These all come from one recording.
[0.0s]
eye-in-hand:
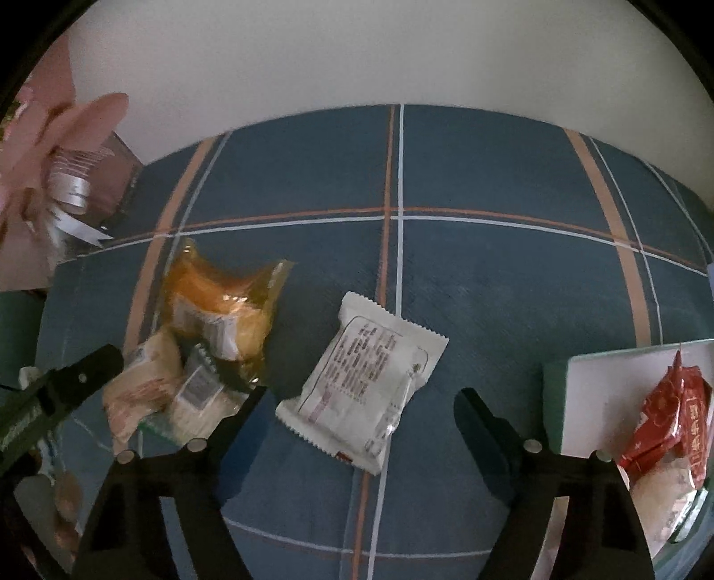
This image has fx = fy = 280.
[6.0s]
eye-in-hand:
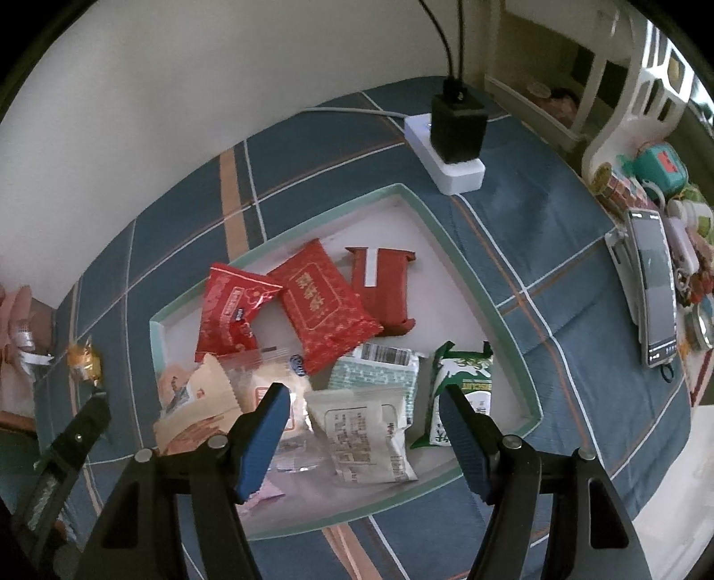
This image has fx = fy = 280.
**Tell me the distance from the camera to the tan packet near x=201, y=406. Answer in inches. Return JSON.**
{"answer_in": 5.6}

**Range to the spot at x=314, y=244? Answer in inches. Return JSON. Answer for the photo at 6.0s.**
{"answer_in": 9.6}

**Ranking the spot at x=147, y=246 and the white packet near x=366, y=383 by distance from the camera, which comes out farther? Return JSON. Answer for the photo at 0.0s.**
{"answer": "spot at x=147, y=246"}

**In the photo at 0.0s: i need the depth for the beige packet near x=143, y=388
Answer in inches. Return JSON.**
{"answer_in": 5.2}

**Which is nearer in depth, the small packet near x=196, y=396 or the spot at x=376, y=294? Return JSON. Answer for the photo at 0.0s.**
{"answer": "small packet near x=196, y=396"}

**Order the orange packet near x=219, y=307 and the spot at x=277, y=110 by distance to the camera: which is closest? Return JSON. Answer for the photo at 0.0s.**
{"answer": "orange packet near x=219, y=307"}

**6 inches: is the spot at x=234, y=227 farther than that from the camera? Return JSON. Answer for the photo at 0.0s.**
{"answer": true}

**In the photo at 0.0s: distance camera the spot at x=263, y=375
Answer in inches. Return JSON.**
{"answer_in": 6.3}

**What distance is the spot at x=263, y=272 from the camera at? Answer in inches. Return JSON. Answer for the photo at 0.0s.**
{"answer_in": 5.8}

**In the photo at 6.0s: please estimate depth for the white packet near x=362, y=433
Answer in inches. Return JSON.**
{"answer_in": 6.5}

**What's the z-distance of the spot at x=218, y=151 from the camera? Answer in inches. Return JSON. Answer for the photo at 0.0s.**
{"answer_in": 9.6}

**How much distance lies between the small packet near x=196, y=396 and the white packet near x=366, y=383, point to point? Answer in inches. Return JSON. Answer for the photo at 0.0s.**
{"answer_in": 3.8}

